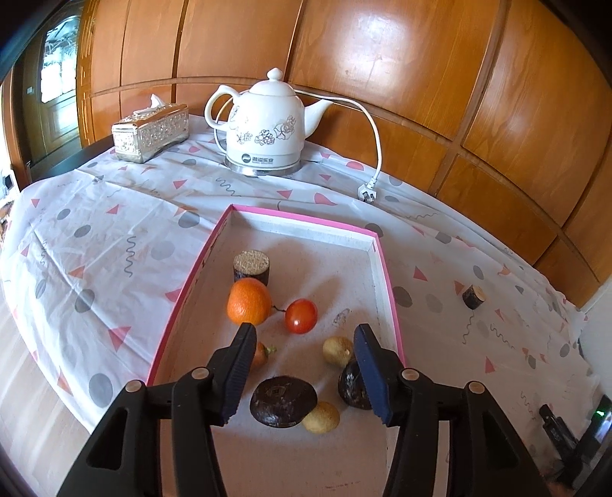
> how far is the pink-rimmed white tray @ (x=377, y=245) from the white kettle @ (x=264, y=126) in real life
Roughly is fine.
Around 26 cm
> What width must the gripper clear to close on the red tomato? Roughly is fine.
Around 3 cm
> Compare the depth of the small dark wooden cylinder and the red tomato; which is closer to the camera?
The red tomato
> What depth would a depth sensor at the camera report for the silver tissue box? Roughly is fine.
Around 36 cm
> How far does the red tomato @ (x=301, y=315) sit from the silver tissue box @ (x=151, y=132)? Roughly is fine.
Around 49 cm
